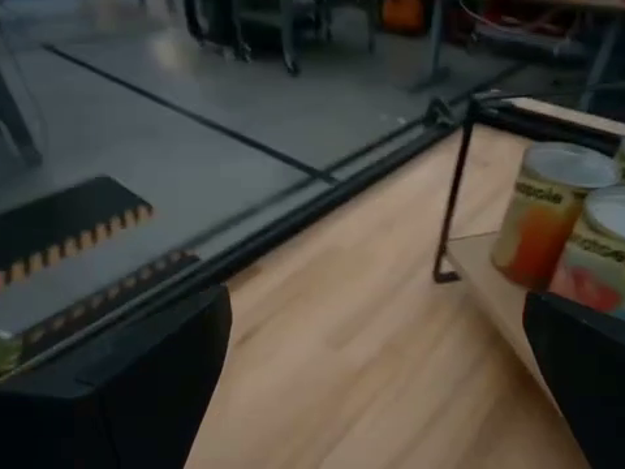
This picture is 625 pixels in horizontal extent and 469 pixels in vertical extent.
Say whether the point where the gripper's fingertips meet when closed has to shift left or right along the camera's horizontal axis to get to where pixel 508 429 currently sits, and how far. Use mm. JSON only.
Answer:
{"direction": "right", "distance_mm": 114}

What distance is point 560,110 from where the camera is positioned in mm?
738

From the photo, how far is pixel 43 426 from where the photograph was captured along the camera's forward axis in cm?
5.0

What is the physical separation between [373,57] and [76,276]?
331.4cm

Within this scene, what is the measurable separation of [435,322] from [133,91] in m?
3.38

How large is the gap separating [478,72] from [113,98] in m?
2.86

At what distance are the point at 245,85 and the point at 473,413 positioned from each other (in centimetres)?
341.3

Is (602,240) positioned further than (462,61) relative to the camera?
No

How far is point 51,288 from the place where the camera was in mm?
1582

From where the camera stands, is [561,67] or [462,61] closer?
[561,67]

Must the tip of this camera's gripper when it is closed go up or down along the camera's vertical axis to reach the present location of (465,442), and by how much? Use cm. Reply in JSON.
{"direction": "down", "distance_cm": 11.7}

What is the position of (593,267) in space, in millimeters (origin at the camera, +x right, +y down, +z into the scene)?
(172, 20, 244)

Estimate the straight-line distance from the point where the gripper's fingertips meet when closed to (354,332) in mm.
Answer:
242

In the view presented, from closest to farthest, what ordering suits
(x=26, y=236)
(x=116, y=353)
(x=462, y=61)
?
(x=116, y=353), (x=26, y=236), (x=462, y=61)

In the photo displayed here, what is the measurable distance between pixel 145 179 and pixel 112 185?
0.15m

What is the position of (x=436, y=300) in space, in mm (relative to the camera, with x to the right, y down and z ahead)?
(112, 59, 372)

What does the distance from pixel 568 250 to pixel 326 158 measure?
2203mm

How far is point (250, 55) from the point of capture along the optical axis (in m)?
4.03

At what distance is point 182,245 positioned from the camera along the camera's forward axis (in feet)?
5.83

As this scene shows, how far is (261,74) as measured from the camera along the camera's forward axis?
3.59 m

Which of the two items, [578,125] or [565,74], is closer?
[578,125]

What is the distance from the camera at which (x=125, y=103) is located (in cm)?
301.6

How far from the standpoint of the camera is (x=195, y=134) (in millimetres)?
2633

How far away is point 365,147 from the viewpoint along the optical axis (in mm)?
2517

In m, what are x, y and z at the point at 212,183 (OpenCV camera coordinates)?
(-0.498, -0.260, 2.184)

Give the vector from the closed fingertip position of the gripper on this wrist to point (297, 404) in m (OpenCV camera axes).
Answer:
(-0.029, 0.095, 0.177)

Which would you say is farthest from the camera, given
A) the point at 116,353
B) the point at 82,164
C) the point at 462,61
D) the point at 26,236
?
the point at 462,61
